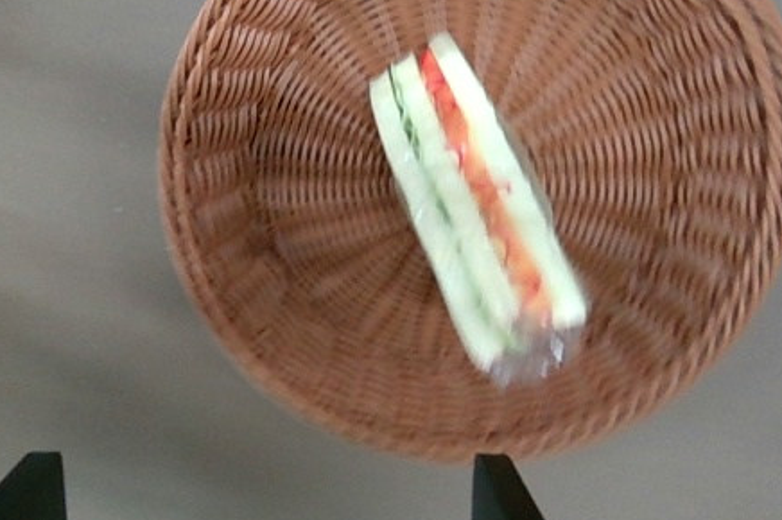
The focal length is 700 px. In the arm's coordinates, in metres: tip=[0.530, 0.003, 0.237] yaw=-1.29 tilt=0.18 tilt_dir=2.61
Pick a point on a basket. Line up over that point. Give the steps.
Basket: at (269, 268)
Spot straight below the gripper: (356, 218)
Gap right in the picture ≈ -0.048 m
Gap up in the picture ≈ -0.030 m
Picture right, in the arm's axes = (cos(yaw), sin(yaw)) = (cos(-1.29), sin(-1.29)) = (0.277, -0.961)
Picture up, in the arm's axes = (-sin(yaw), cos(yaw)) = (0.961, 0.277)
Move = gap right · picture right + gap up · picture up = -0.048 · (0.277, -0.961) + (-0.030) · (0.961, 0.277) = (-0.042, 0.038) m
Goal = tip + move = (0.530, 0.003) + (-0.042, 0.038) = (0.488, 0.041) m
Distance to move = √((-0.042)² + 0.038²) = 0.057 m
Lined up to begin with (within 0.02 m)? 0.057 ≥ 0.02, so no
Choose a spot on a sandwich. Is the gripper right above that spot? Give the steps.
Sandwich: at (474, 223)
Spot straight below the gripper: (356, 218)
Gap right in the picture ≈ 0.054 m
Gap up in the picture ≈ 0.023 m
Picture right, in the arm's axes = (cos(yaw), sin(yaw)) = (cos(-1.29), sin(-1.29)) = (0.277, -0.961)
Picture up, in the arm's axes = (-sin(yaw), cos(yaw)) = (0.961, 0.277)
Move = gap right · picture right + gap up · picture up = 0.054 · (0.277, -0.961) + 0.023 · (0.961, 0.277) = (0.037, -0.046) m
Goal = tip + move = (0.530, 0.003) + (0.037, -0.046) = (0.567, -0.043) m
Distance to move = √(0.037² + (-0.046)²) = 0.059 m
Lined up (within 0.02 m)? 0.059 ≥ 0.02, so no
